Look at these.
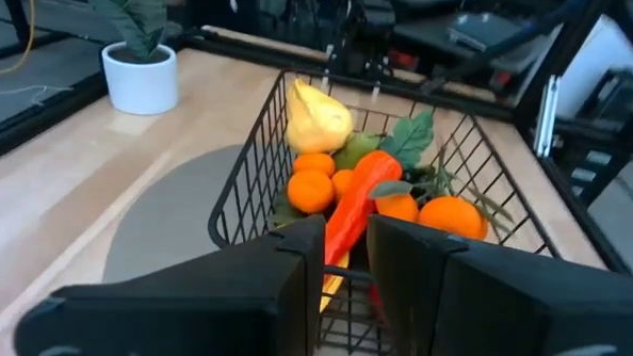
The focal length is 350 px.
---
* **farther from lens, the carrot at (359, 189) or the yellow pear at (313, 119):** the yellow pear
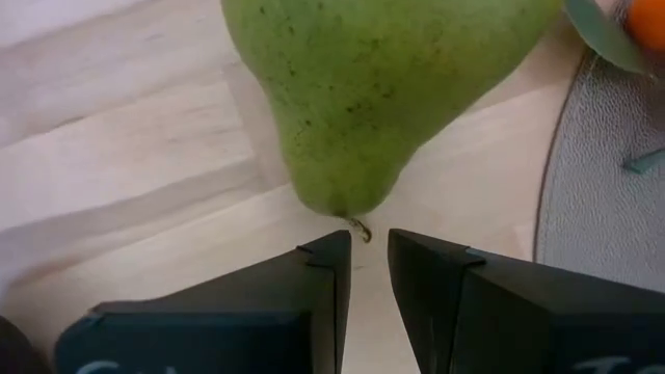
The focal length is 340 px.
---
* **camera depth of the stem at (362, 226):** 122 mm
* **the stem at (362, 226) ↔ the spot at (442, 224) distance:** 30 mm
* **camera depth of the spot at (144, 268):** 114 mm
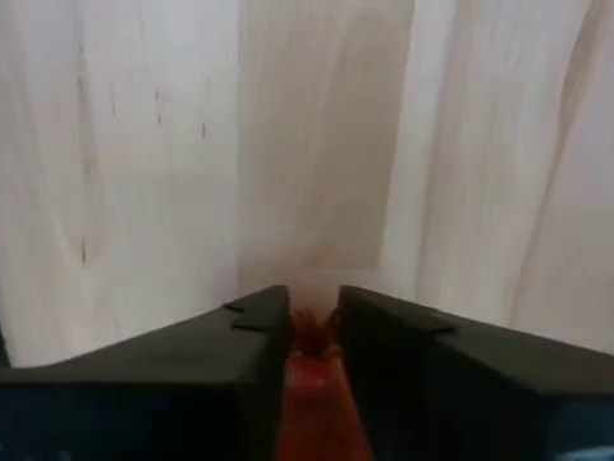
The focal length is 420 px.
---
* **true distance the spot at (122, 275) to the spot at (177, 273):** 19 mm
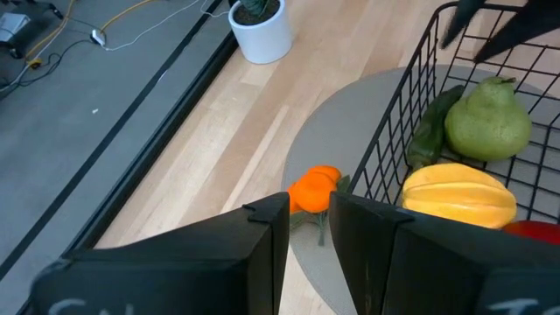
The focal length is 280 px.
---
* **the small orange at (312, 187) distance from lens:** 286 mm
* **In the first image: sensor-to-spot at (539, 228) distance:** 248 mm
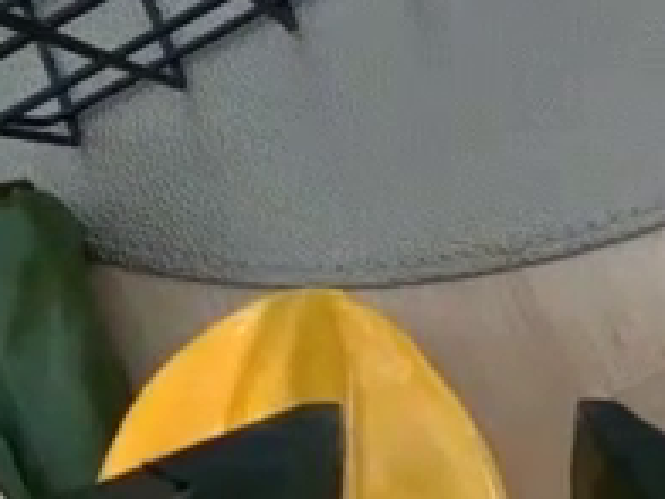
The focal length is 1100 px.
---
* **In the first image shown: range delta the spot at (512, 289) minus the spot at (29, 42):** -2546 mm
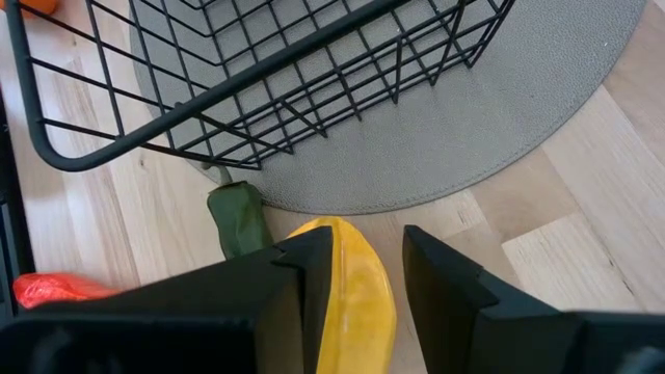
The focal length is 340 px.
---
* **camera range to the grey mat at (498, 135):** 206 mm
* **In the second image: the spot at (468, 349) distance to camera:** 60 mm
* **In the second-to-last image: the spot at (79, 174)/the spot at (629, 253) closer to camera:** the spot at (629, 253)
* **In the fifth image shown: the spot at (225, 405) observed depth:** 172 mm
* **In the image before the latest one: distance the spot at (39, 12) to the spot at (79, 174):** 39 mm
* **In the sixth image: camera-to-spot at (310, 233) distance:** 98 mm
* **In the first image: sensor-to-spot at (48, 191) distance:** 349 mm
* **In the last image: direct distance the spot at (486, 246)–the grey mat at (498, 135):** 68 mm
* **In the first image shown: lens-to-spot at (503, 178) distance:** 536 mm
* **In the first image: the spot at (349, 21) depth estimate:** 681 mm
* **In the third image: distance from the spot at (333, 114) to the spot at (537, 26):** 54 mm
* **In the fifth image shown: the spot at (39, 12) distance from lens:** 245 mm
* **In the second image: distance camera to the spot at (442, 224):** 124 mm
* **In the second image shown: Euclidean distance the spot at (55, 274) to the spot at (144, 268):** 28 mm
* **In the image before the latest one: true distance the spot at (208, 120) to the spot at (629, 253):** 90 mm
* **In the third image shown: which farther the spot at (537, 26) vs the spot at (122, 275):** the spot at (122, 275)
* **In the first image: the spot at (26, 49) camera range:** 2490 mm
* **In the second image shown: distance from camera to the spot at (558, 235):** 126 mm
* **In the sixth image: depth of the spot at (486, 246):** 198 mm
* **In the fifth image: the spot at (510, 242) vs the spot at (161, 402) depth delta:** 33 mm
